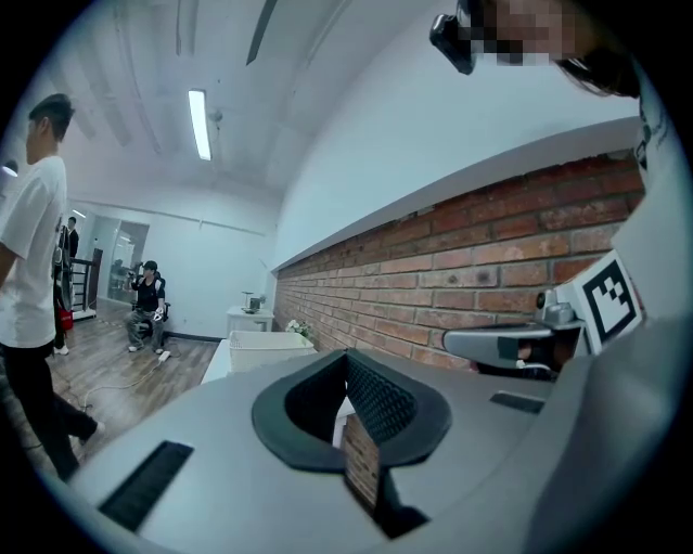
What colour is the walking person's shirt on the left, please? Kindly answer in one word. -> White
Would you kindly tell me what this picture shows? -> It is a fisheye view from a gripper in a room with a brick-faced wall, a person walking on the left, someone seated in the background, and another person partly visible at the top right.
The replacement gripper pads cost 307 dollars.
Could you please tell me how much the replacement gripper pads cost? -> 307 dollars
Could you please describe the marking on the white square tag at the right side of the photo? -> It has a black-and-white blocky pattern, like a fiducial marker.
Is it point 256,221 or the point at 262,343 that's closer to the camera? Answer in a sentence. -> It's the point at 262,343.
